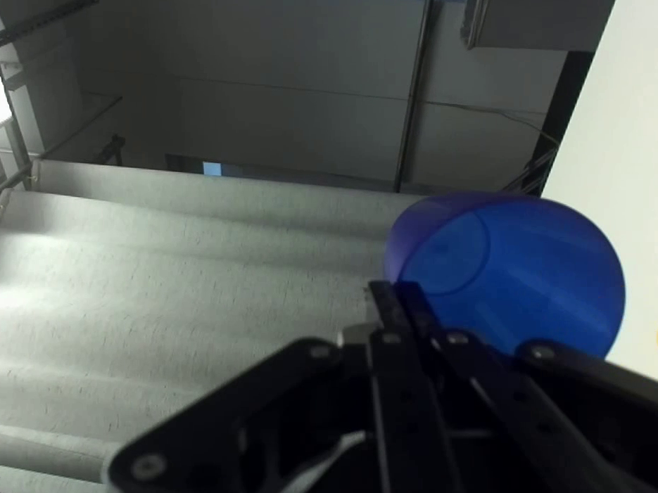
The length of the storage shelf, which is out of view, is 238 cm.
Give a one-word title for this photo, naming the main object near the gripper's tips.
Cup
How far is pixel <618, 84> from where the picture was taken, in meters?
0.72 meters
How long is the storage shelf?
238 cm
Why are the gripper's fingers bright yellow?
They aren't; they're black.
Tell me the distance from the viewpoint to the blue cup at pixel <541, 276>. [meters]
0.19 meters
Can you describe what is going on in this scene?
A black gripper reaches in from the bottom of the view, with a blue plastic cup lying at its tips. A pale grey, wavy fabric-like sheet fills much of the left side, and a plain white surface runs along the right edge. Behind them is a dim area with a grey wall and dark metal bars.
